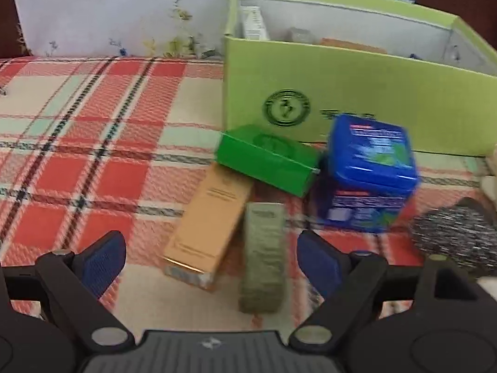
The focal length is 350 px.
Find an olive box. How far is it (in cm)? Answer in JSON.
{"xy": [263, 255], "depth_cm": 17.7}
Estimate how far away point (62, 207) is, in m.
0.223
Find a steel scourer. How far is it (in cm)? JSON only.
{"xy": [456, 239], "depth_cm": 17.1}
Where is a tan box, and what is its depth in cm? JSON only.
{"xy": [210, 223], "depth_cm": 19.3}
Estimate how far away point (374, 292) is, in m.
0.076
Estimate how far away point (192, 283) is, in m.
0.184
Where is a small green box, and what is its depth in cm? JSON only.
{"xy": [269, 157], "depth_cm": 20.6}
